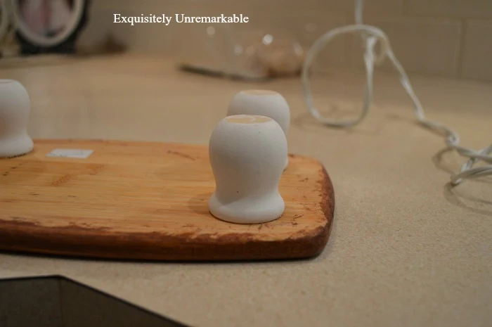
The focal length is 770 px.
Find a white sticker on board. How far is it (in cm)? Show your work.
Position in the image: (70, 153)
Opposite edges: (48, 153), (91, 153)
Span in pixels = 91 - 48 = 43 px
True span ≈ 3.0 cm
Distance = focal length × true span / span in pixels = 770 × 3.0 / 43 = 53.7 cm
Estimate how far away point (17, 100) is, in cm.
50.8
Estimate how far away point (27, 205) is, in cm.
43.8
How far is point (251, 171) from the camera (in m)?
0.42
